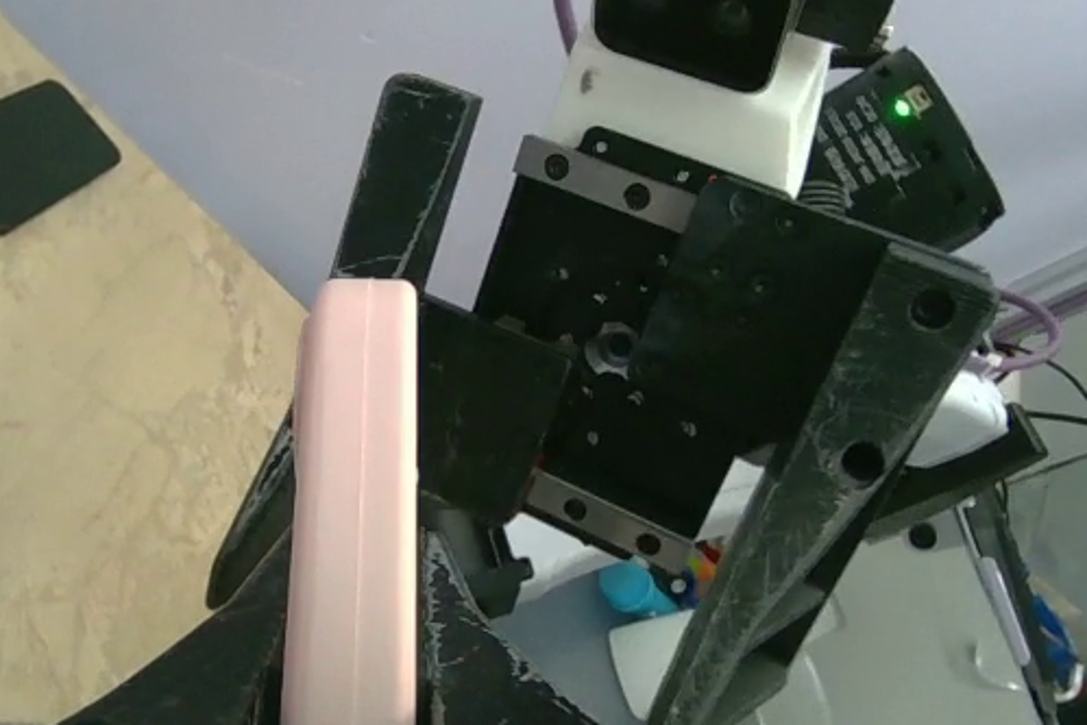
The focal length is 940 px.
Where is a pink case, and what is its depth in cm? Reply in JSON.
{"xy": [347, 667], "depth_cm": 8.2}
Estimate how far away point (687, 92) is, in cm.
20.9
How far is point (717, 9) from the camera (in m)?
0.189
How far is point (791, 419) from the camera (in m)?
0.203
